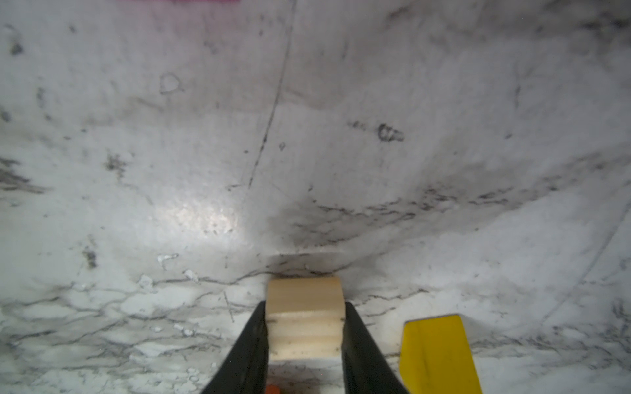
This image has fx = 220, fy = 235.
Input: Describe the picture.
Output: A gripper with dark fingers is at a tan block on a marbled surface, with a yellow block to the right and bits of pink and orange objects partly in view.
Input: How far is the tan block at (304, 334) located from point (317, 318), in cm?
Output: 0.9 centimetres
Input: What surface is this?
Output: A white and grey marble-look surface.
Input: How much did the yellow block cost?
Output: Can't tell from the photo.
